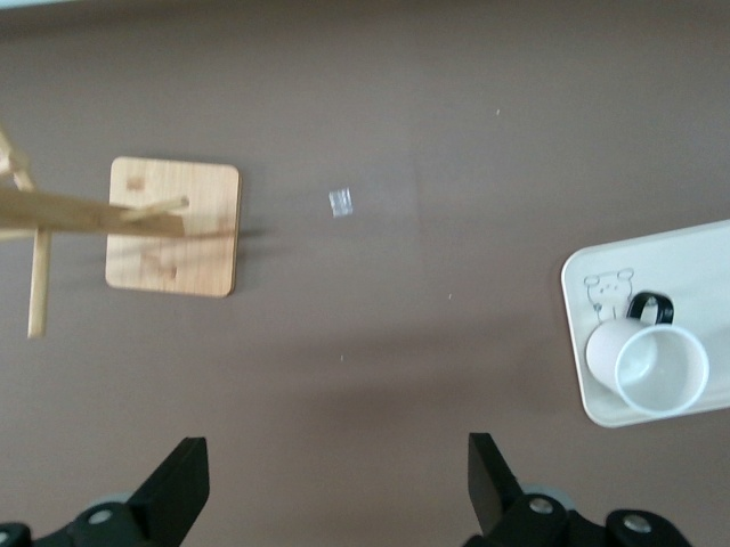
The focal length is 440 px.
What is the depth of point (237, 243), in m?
0.547
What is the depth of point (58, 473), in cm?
57.6
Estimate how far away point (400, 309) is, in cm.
54.3
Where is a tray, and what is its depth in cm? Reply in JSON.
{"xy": [593, 269], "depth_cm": 52.7}
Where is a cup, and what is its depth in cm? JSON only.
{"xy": [650, 365], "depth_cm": 53.4}
